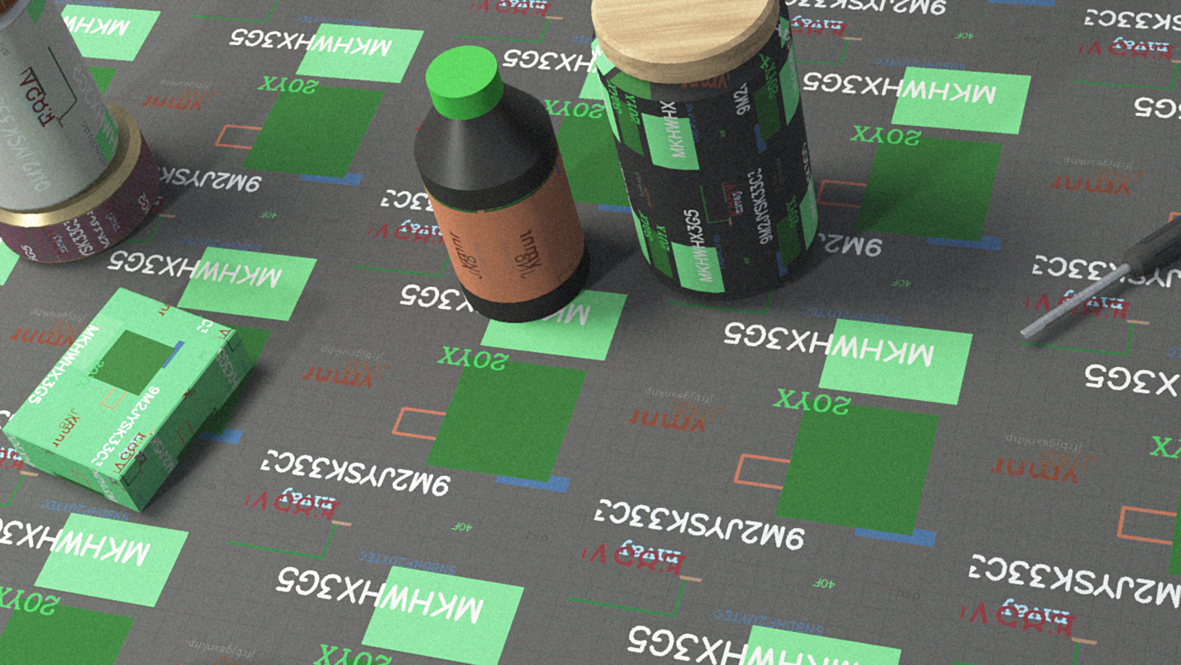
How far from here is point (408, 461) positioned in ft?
2.90

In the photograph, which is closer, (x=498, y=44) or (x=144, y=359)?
(x=144, y=359)

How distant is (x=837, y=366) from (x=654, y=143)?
129 mm

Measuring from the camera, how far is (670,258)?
0.89 m

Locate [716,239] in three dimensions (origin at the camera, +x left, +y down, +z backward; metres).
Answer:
(-0.054, -0.040, -0.867)

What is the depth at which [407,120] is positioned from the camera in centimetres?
101.7

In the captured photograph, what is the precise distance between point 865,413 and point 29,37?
0.40m

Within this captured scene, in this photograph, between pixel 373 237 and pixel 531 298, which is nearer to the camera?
pixel 531 298

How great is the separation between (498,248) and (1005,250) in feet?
0.73

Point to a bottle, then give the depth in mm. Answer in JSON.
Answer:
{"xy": [499, 191], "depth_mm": 855}

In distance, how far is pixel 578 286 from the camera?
3.029 feet

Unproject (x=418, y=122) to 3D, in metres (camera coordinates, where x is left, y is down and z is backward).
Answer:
(0.085, -0.104, -1.015)

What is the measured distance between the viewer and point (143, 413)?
2.931ft

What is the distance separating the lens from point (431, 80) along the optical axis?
2.759ft

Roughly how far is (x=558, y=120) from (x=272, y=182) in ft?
0.47

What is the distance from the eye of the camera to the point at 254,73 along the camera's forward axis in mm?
1060

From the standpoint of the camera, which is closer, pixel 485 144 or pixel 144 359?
pixel 485 144

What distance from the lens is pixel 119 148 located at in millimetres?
991
